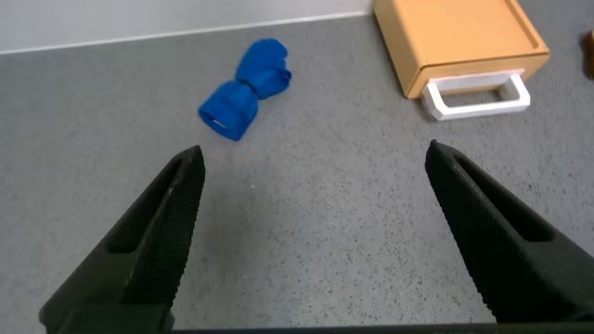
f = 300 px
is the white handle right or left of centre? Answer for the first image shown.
right
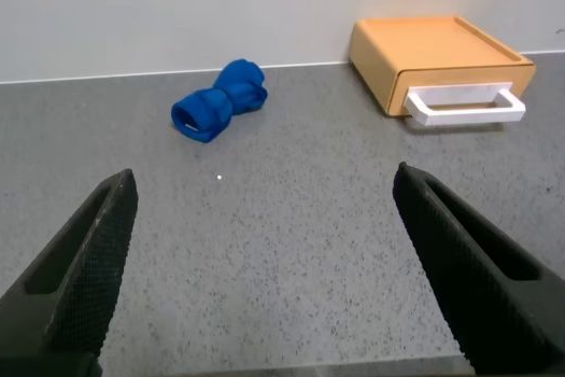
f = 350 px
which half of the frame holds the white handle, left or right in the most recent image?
right
